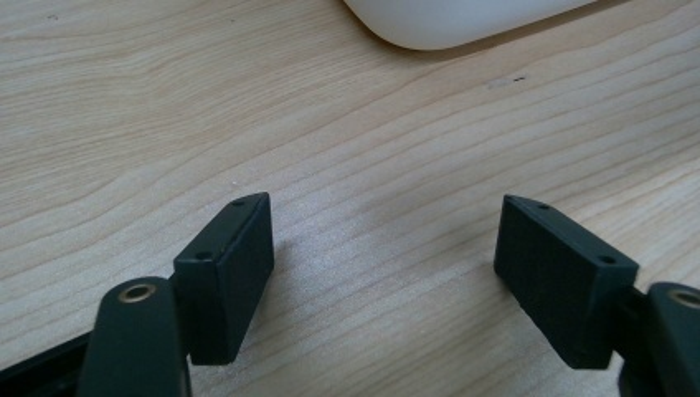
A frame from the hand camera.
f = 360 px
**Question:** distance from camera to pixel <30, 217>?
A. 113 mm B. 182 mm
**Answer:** A

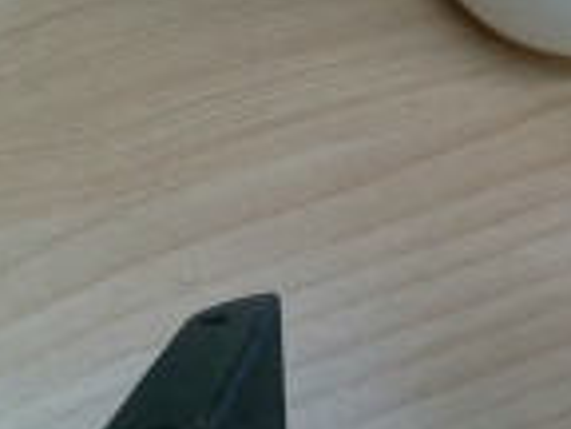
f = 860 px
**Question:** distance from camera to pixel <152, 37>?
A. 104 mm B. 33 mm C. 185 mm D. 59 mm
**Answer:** C

